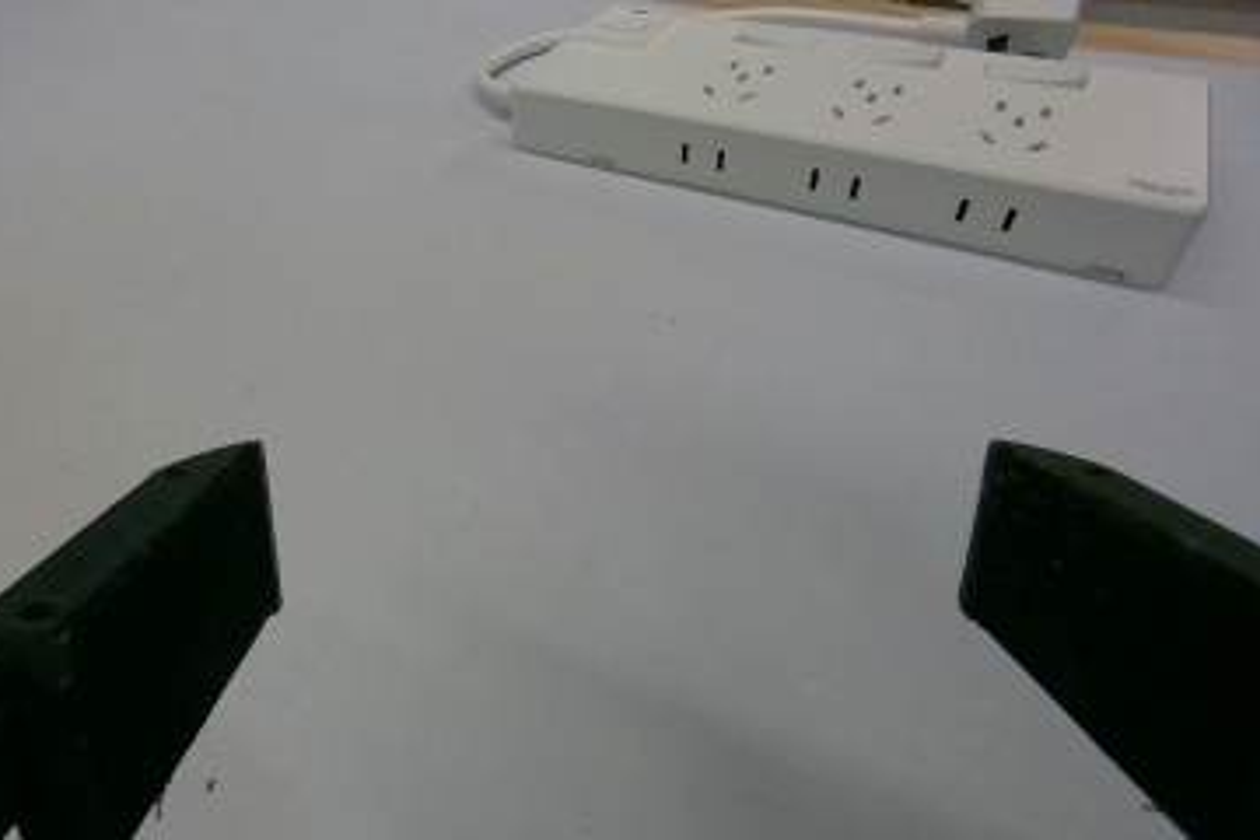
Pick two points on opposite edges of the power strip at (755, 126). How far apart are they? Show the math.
Real span ≈ 21.0 cm
Edges: (511, 94), (1205, 187)
Span in the image = √((1205 − 511)² + (187 − 94)²) = 700 px
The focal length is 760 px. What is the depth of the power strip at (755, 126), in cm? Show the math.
Depth = focal length × real span ÷ span in the image = 760 × 21.0 ÷ 700 = 22.8 cm
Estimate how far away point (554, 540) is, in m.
0.165
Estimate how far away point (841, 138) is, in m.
0.232
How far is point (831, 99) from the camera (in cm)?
24.8
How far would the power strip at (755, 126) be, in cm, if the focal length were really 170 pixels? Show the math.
Depth = focal length × real span ÷ span in the image = 170 × 21.0 ÷ 700 = 5.1 cm
